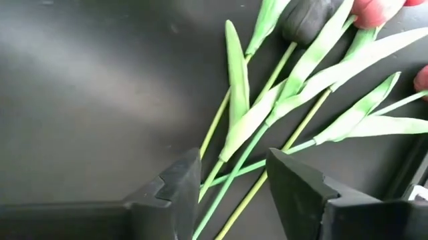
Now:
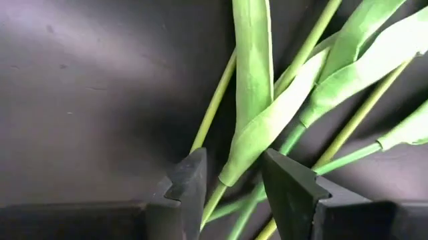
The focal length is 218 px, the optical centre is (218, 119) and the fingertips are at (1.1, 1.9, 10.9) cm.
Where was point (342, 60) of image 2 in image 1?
[291, 91]
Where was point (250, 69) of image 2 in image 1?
[236, 95]
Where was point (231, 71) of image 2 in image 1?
[227, 99]
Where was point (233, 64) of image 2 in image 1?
[228, 96]
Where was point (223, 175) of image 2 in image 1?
[221, 155]
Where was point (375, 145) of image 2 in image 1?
[311, 141]
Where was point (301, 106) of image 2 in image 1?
[267, 115]
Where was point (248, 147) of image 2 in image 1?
[236, 138]
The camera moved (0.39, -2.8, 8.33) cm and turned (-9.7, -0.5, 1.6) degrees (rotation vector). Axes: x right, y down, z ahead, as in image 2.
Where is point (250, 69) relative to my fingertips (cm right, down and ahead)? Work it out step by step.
In image 1: (236, 95)
Lens distortion: small, but the point shifts too little to triangulate reliably
Depth ≈ 9.3 cm
Right of the camera = (x - centre x) · depth / focal length = (250 - 218) · 9.3 / 218 = 1.4 cm
Down from the camera = (y - centre y) · depth / focal length = (69 - 119) · 9.3 / 218 = -2.1 cm
Offset = (right, down, depth) - fingertips = (1.4, -2.1, 9.3) - (1.1, 1.9, 10.9) = (0.3, -4.0, -1.6) cm
Between the fingers? no
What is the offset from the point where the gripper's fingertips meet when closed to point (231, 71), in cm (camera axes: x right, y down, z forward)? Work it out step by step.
In image 1: (227, 99)
Lens distortion: small, but the point shifts too little to triangulate reliably
Depth ≈ 10.4 cm
Right of the camera = (x - centre x) · depth / focal length = (231 - 218) · 10.4 / 218 = 0.6 cm
Down from the camera = (y - centre y) · depth / focal length = (71 - 119) · 10.4 / 218 = -2.3 cm
Offset = (right, down, depth) - fingertips = (0.6, -2.3, 10.4) - (1.1, 1.9, 10.9) = (-0.5, -4.2, -0.5) cm
Between the fingers? no
